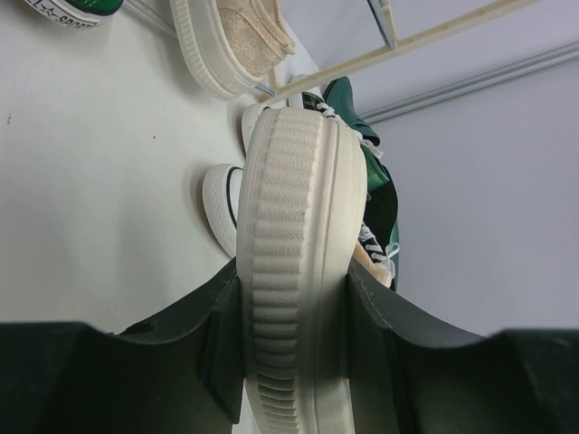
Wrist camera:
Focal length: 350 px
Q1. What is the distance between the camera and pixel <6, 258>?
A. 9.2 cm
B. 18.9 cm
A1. B

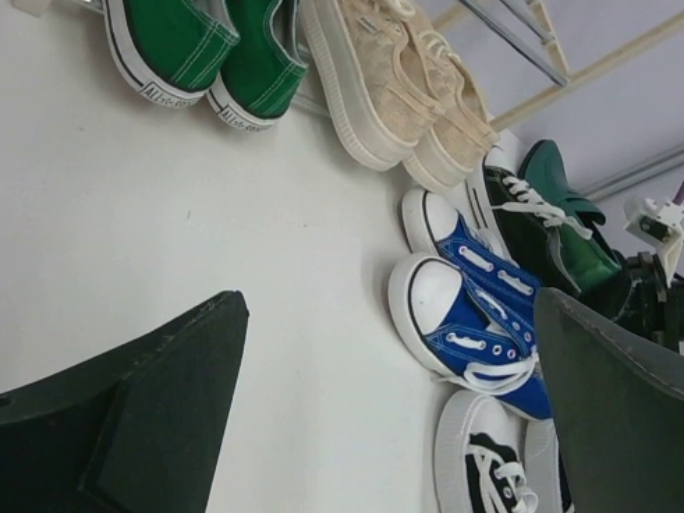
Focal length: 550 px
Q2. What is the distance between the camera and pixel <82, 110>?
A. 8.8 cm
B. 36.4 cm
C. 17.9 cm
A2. B

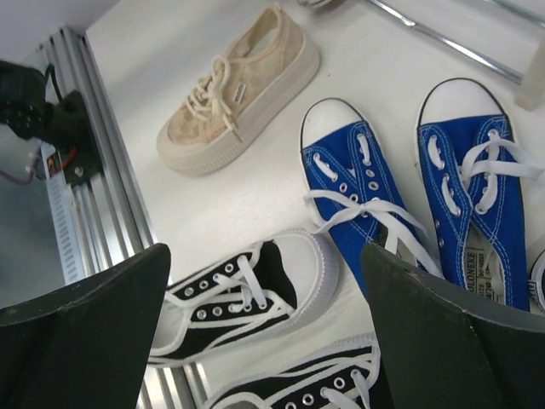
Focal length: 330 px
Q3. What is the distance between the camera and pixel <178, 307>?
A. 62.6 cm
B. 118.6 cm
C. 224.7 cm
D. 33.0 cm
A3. D

